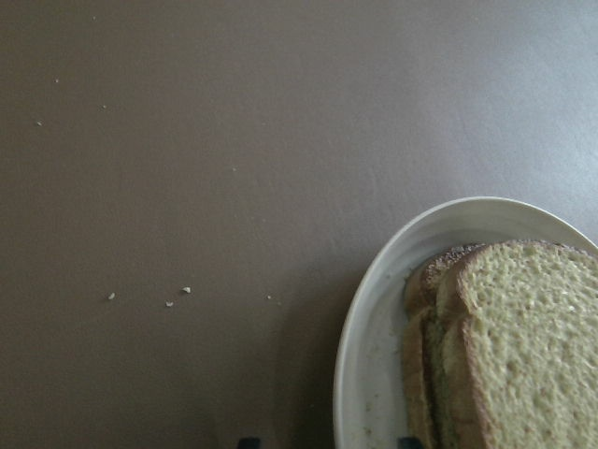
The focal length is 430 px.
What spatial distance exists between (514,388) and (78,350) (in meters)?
0.163

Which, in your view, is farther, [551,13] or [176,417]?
[551,13]

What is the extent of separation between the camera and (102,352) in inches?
6.36

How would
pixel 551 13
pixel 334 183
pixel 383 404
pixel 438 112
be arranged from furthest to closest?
pixel 551 13
pixel 438 112
pixel 334 183
pixel 383 404

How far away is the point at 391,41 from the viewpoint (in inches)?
10.80

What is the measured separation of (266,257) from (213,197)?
3.6 cm

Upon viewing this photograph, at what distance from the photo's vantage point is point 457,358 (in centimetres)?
17.0

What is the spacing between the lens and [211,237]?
0.626 ft

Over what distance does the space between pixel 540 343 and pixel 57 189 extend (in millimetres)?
204

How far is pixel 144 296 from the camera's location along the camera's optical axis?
173 millimetres

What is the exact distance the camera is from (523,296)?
7.23 inches

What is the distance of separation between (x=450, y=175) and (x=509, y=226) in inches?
1.76

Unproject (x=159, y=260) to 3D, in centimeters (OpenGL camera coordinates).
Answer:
(-5.8, -1.4, -18.0)

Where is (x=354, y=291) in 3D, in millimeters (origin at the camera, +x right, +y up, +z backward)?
(26, -31, -207)

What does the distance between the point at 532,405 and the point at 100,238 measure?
0.179 m

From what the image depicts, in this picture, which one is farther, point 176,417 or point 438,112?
point 438,112

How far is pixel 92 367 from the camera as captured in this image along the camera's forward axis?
0.522 feet

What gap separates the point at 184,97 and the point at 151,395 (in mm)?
133

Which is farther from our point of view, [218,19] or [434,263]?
[218,19]

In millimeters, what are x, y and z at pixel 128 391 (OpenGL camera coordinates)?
(-63, -61, -160)

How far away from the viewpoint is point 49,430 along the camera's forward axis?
0.148 meters

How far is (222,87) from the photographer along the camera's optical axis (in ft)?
0.716

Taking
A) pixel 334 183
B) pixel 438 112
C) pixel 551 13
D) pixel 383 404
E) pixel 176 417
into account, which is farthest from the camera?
pixel 551 13
